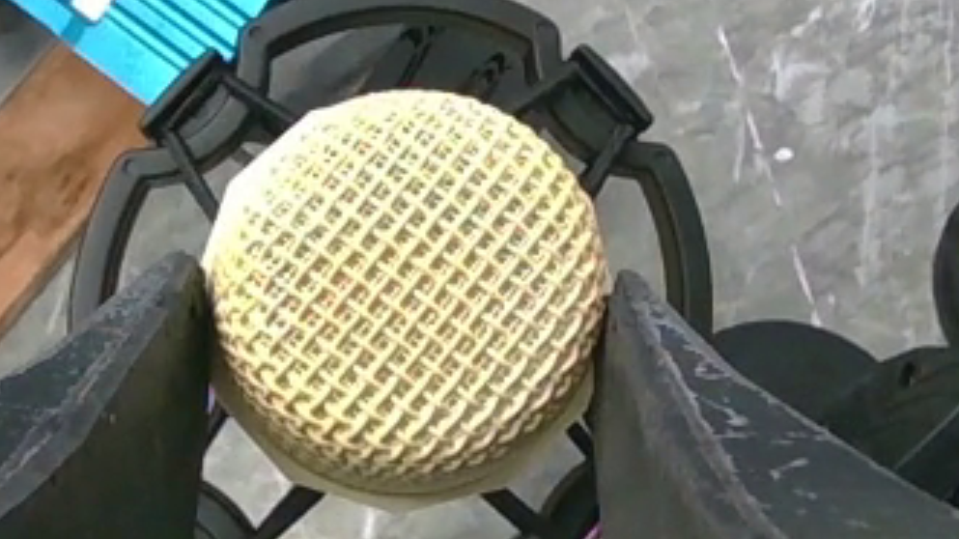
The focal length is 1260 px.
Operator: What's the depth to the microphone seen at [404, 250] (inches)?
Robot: About 5.1 inches from the camera.
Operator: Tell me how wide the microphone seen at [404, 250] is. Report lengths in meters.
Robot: Just about 0.041 meters.
